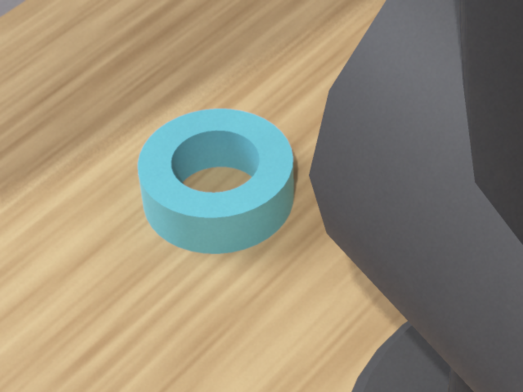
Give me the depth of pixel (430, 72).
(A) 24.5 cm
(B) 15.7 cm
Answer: A
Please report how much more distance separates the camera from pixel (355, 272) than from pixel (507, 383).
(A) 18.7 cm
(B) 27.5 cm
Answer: A
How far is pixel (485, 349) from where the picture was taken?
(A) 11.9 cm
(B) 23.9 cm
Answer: B
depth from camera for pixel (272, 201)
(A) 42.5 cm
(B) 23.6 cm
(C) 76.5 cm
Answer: A
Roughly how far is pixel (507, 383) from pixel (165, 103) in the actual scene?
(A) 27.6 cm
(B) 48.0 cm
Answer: A
